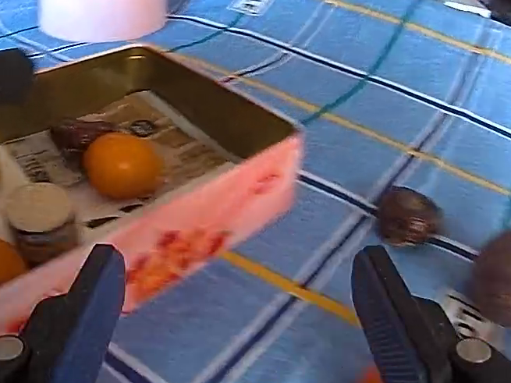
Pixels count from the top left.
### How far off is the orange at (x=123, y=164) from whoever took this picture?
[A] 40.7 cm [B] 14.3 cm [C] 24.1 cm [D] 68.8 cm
[C] 24.1 cm

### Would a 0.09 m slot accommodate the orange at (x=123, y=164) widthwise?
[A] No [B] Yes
[B] Yes

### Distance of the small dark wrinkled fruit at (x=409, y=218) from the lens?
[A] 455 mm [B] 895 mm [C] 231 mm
[C] 231 mm

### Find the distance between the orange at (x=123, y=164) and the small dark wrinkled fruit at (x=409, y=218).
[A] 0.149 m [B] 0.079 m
[A] 0.149 m

